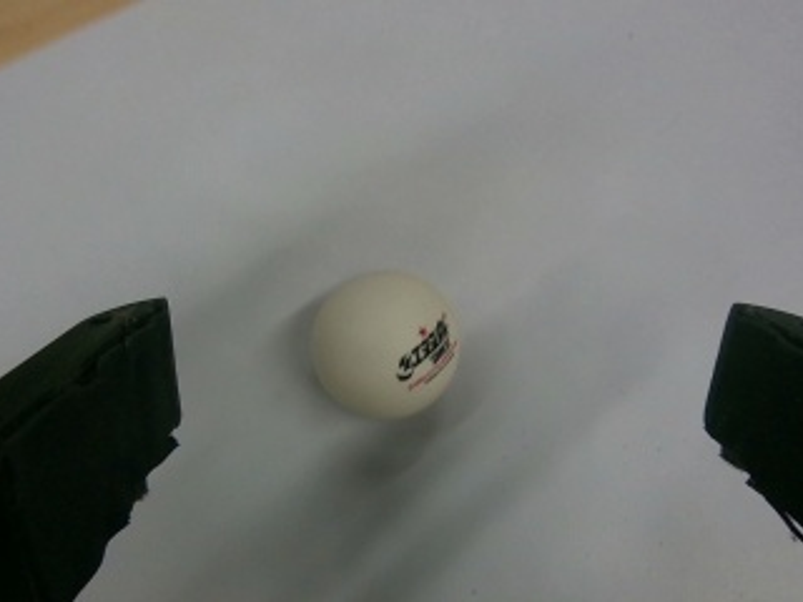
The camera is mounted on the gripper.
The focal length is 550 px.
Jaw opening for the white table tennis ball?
3.7 cm
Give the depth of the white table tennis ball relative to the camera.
13.0 cm
